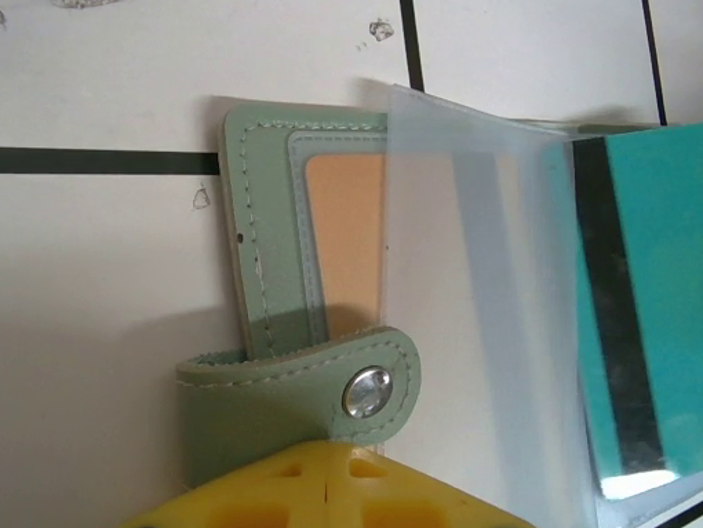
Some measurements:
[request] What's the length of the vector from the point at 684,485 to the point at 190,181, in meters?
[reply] ~0.146 meters
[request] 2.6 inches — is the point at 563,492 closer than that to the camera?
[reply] no
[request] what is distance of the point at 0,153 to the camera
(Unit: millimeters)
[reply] ~76 millimeters
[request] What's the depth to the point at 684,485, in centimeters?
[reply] ~14.7 centimeters
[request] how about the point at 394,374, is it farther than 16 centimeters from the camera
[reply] no
